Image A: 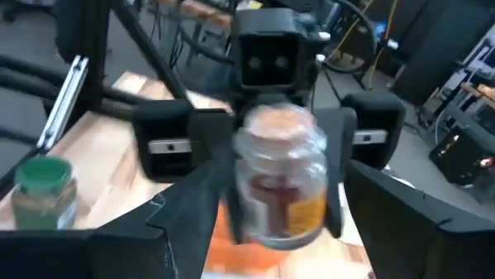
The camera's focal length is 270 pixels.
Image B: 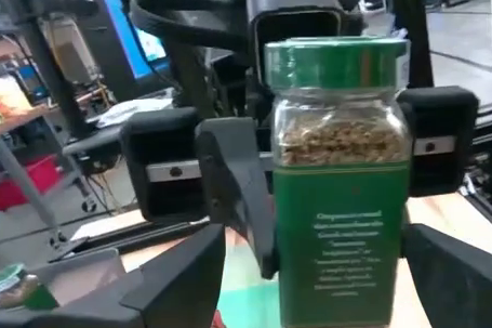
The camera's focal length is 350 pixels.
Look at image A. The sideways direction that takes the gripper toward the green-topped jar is left.
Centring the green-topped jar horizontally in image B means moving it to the left.
